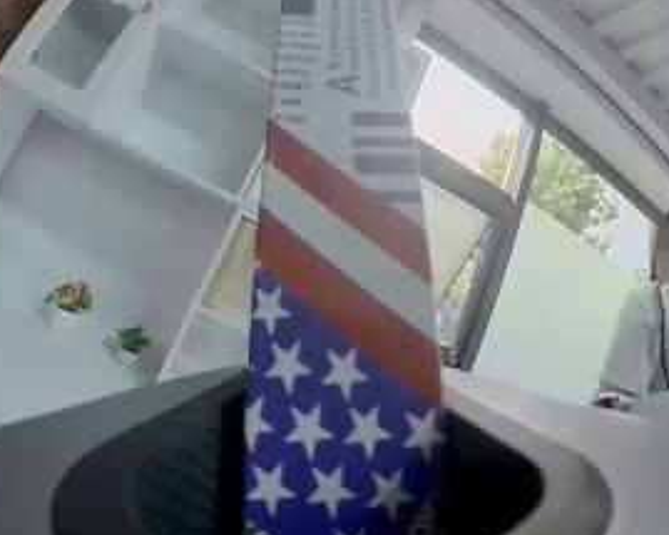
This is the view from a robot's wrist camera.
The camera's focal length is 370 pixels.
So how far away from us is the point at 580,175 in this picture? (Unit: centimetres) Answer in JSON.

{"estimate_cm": 208}

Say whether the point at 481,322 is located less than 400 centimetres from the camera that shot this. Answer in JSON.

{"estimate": true}

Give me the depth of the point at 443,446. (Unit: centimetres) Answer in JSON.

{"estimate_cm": 9}

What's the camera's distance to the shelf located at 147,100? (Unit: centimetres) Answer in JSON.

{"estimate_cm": 95}

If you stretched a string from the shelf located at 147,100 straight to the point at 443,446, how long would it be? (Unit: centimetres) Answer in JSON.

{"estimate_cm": 116}

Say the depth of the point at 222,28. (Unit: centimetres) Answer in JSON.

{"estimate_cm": 100}

